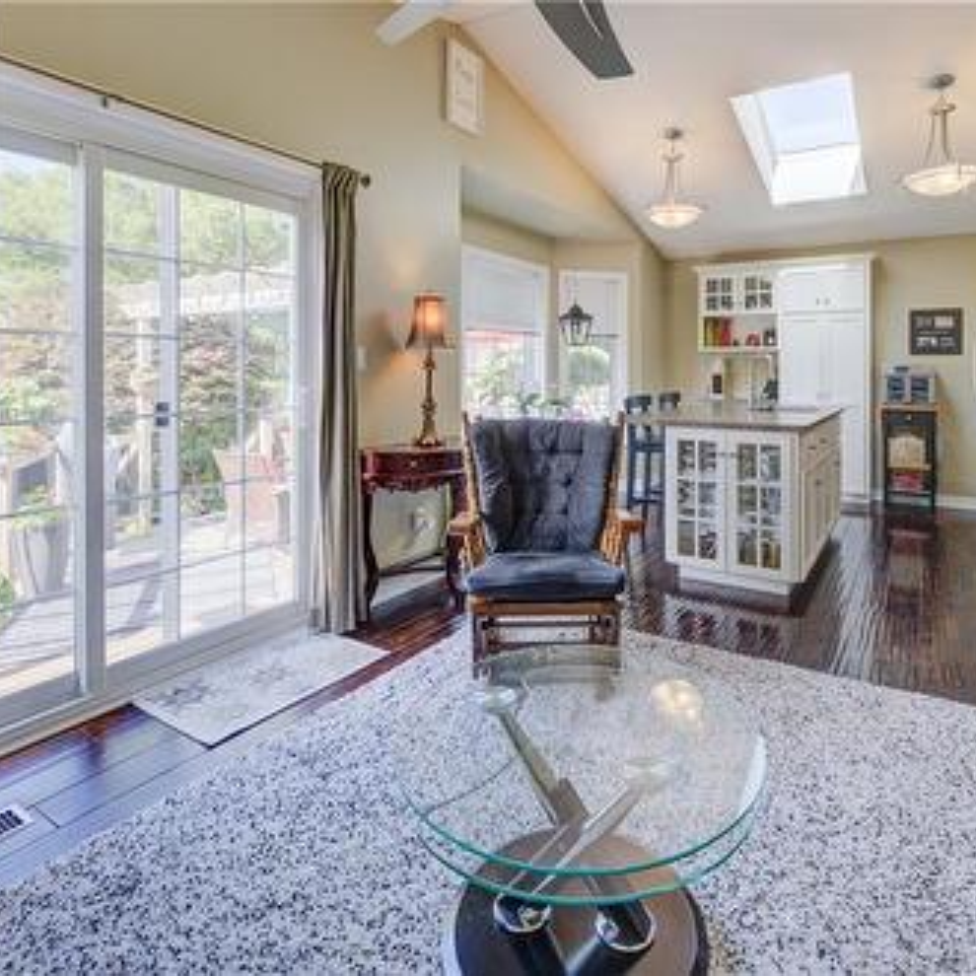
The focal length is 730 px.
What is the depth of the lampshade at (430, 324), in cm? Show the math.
Edge pixels: (427, 292), (427, 349)
Real span: about 30.8 cm
Span in the image = 349 - 292 = 57 px
Depth = focal length * real span / span in the image = 730 * 30.8 / 57 = 394.5 cm
